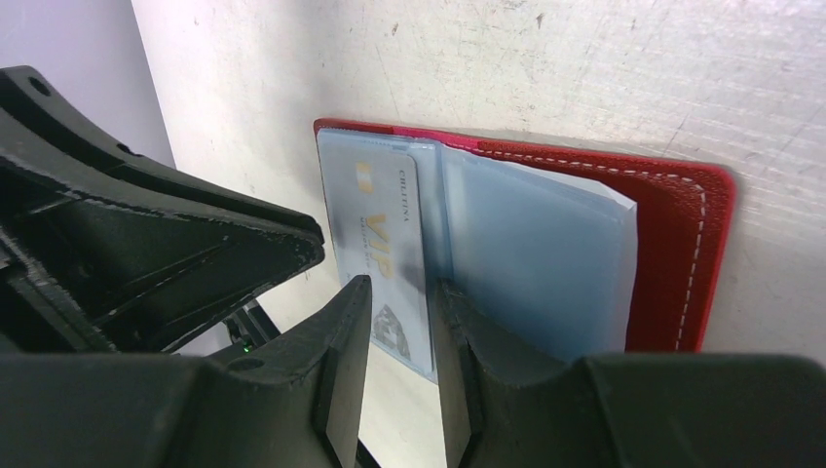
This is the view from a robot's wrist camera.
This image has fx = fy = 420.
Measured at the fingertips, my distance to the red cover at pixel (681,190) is four inches.
